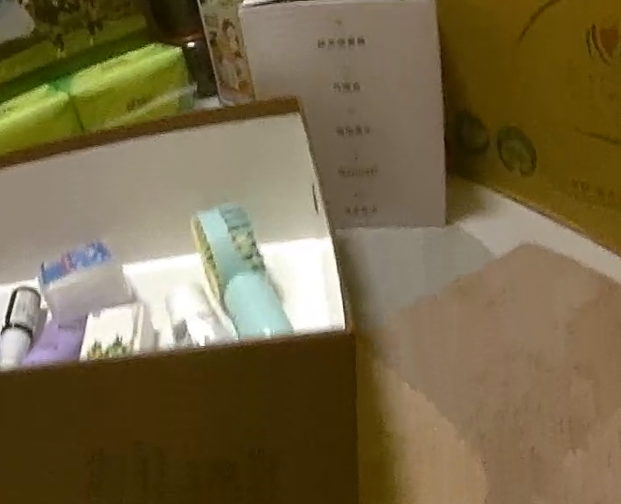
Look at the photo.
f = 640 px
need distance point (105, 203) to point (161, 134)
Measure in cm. 7.2
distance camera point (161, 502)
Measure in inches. 11.3
